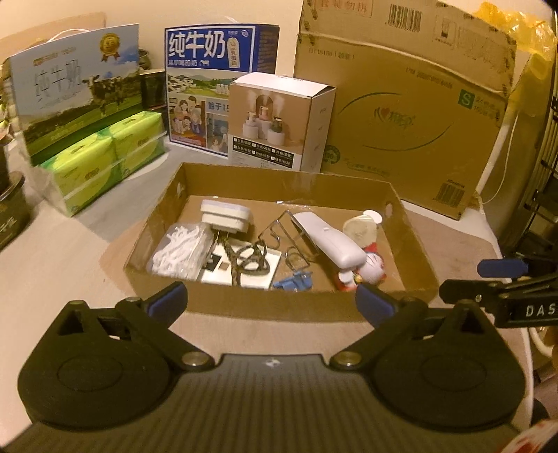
Operator: How far would I have to move to get from point (284,410) to point (309,188) in a straight line (cm)? A rough figure will do.
Robot: I get 38 centimetres.
Operator: In three-dimensional space, how far apart are point (158,137) and point (71,88) (cm)? A rough figure will do.
Robot: Close to 22 centimetres.
Operator: Checking: how far is point (158,137) from my camera right now (cm)? A rough figure will do.
Robot: Depth: 49 centimetres.
Operator: what is distance of point (211,204) to the camera
I need it in cm. A rough figure will do.
Robot: About 32 centimetres from the camera.
